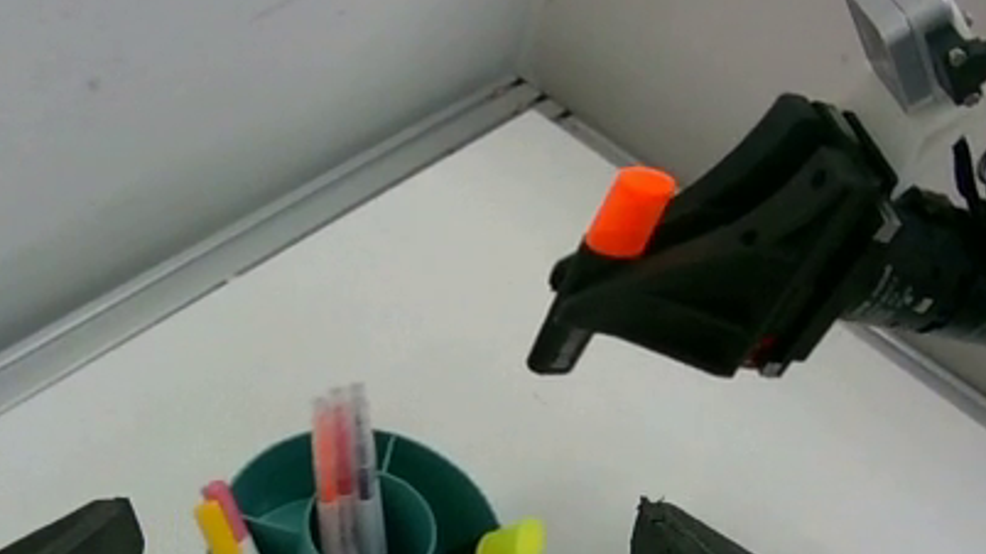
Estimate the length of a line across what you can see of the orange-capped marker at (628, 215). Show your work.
Actual span: about 3.9 cm
Opposite edges: (608, 256), (653, 169)
Span in the image = sqrt((653 - 608)^2 + (256 - 169)^2) = 98 px
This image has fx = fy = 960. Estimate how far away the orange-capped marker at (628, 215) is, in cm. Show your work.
Depth = focal length * actual span / span in the image = 960 * 3.9 / 98 = 38.2 cm
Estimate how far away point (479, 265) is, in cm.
75.1
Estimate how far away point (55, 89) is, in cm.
55.6
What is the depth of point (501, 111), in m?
0.909
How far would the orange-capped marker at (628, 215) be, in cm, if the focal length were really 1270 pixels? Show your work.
Depth = focal length * actual span / span in the image = 1270 * 3.9 / 98 = 50.5 cm
